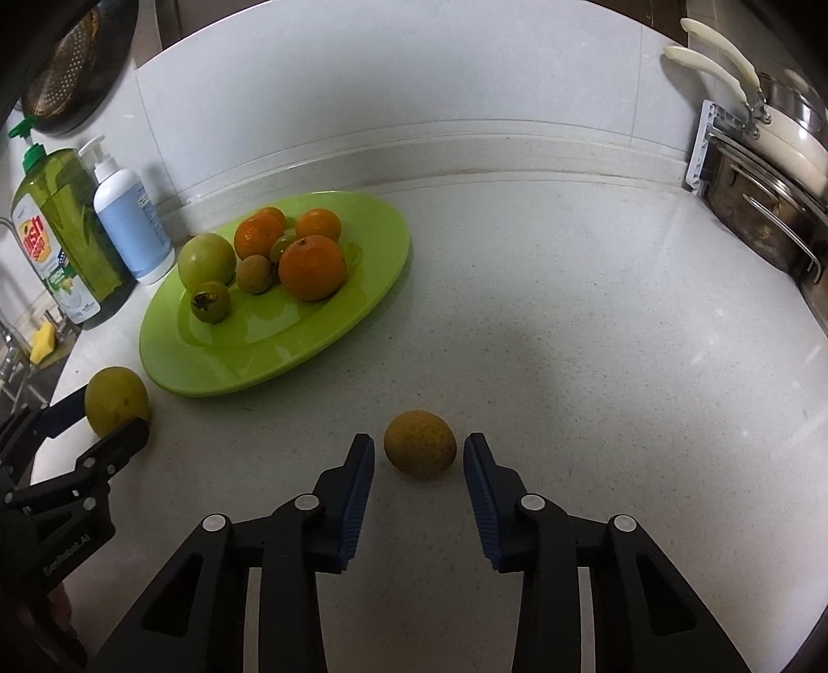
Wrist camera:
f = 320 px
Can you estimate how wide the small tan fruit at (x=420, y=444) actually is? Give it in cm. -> 2.6 centimetres
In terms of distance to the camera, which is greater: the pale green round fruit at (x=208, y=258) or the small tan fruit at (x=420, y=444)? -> The pale green round fruit
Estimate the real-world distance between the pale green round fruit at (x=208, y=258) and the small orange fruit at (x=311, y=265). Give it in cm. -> 9.9 centimetres
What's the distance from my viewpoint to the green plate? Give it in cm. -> 17.7 centimetres
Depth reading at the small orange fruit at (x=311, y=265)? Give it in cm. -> 16.8 centimetres
